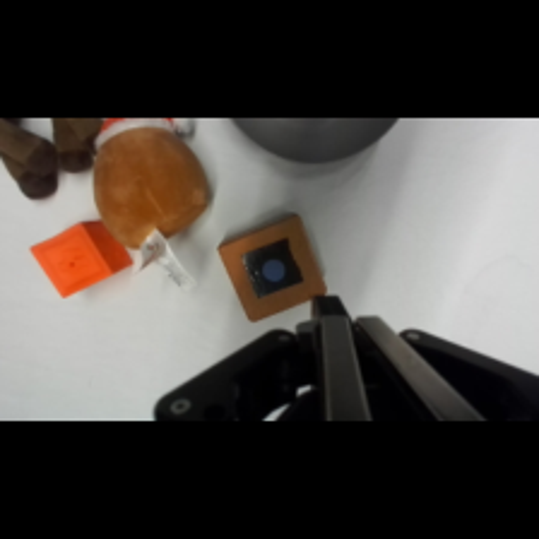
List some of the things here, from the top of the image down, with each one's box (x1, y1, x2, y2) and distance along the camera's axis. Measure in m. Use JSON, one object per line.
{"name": "dark brown object", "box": [53, 118, 94, 173], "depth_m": 0.285}
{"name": "dark brown object", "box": [0, 118, 58, 178], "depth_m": 0.268}
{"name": "brown plush toy", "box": [0, 118, 101, 200], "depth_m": 0.273}
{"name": "dark gray bowl", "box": [233, 118, 399, 164], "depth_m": 0.294}
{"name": "dark brown object", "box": [2, 156, 58, 200], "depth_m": 0.289}
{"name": "brown square block", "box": [219, 217, 327, 322], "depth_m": 0.298}
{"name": "dark brown object", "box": [219, 217, 327, 322], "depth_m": 0.290}
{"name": "orange cube", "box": [31, 221, 132, 298], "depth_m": 0.278}

